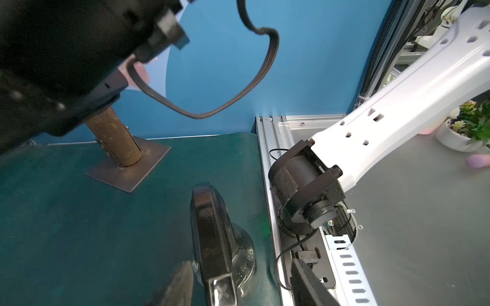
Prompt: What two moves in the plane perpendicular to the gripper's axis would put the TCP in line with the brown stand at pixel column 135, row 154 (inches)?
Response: 9.5 in to the left; 2.9 in down

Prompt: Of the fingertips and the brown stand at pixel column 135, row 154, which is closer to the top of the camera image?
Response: the brown stand at pixel column 135, row 154

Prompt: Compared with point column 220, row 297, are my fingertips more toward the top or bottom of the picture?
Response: top

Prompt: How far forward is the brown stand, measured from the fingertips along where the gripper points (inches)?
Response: 11.4 in

